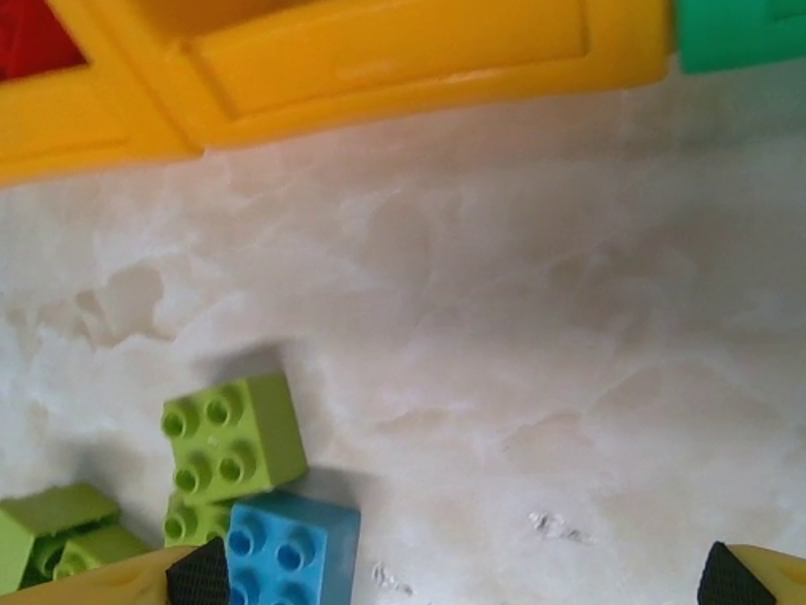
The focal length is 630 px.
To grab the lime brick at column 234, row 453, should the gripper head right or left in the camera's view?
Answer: left
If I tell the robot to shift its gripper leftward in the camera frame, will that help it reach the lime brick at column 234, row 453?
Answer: yes
